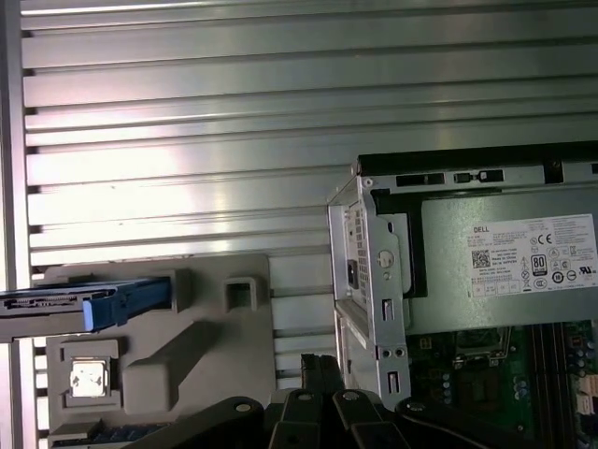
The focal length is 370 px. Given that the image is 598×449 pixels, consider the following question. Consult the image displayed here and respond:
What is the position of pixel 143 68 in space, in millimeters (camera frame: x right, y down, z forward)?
(-159, -163, 373)

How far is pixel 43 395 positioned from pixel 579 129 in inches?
23.88

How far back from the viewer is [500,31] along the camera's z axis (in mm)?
385

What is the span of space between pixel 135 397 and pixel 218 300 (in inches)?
5.80

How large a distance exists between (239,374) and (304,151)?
9.02 inches

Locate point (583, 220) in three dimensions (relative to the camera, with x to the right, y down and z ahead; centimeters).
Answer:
(16.7, -0.5, 21.4)

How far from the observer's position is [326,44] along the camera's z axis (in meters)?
0.38

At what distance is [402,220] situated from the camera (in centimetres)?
19.9

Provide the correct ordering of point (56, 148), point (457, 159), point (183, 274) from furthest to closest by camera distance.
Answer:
1. point (56, 148)
2. point (183, 274)
3. point (457, 159)

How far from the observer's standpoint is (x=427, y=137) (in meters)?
0.38

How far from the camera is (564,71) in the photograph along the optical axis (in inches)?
15.16

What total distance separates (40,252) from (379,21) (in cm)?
41.6

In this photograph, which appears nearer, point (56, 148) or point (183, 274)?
point (183, 274)

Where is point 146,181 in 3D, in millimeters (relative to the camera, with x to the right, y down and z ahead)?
(-153, -48, 368)

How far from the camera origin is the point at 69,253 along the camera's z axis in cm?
36.4

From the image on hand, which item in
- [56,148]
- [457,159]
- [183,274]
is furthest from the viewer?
[56,148]

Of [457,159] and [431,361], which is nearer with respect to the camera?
[457,159]

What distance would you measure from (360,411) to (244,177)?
0.30 meters

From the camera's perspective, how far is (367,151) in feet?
1.23

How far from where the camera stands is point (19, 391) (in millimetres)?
357

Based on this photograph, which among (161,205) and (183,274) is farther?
(161,205)

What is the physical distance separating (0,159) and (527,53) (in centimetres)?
55.1

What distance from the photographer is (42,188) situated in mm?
366
